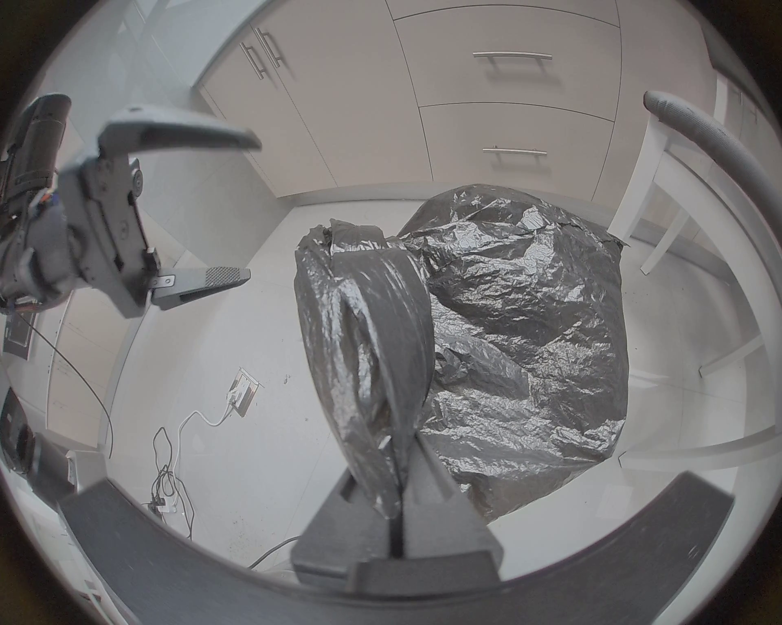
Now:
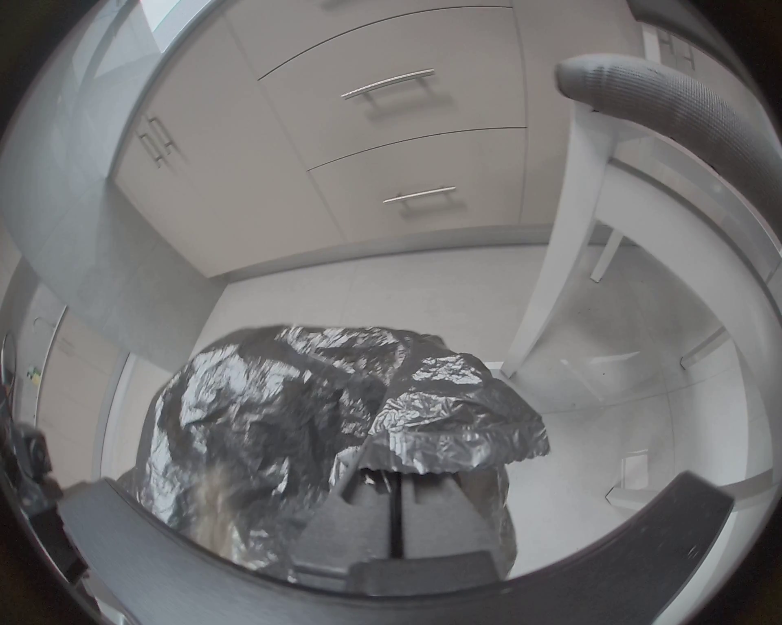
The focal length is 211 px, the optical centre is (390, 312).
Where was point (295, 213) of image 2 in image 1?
[393, 143]
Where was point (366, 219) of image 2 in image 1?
[459, 163]
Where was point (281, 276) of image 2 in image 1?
[354, 206]
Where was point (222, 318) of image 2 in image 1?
[286, 236]
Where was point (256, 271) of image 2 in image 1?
[328, 198]
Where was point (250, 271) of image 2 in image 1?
[321, 197]
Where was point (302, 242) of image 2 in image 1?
[390, 173]
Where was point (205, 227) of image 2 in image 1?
[292, 144]
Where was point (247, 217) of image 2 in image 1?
[341, 140]
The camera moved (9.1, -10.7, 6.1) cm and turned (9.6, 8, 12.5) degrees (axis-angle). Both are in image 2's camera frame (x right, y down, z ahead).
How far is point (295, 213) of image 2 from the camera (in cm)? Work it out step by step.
Same point in image 1: (393, 143)
Lens distortion: too large to triangulate
Depth by eye ≈ 49.6 cm
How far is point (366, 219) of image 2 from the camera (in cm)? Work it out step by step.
Same point in image 1: (459, 163)
Lens distortion: too large to triangulate
Depth by eye ≈ 49.9 cm
